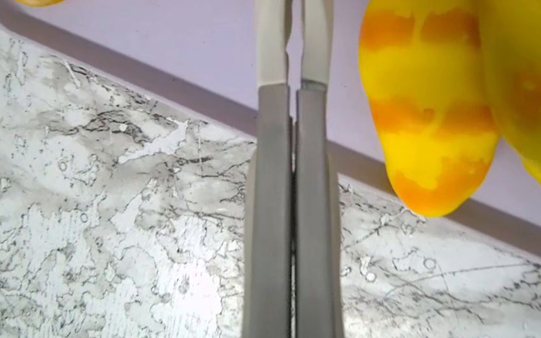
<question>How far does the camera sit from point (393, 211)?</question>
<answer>20.4 cm</answer>
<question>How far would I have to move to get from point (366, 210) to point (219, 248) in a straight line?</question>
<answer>8.2 cm</answer>
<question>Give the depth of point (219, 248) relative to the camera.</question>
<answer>23.9 cm</answer>
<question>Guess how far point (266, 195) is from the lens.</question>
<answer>9.1 cm</answer>
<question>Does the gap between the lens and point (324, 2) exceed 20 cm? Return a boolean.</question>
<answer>false</answer>
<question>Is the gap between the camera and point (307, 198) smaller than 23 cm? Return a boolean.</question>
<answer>true</answer>
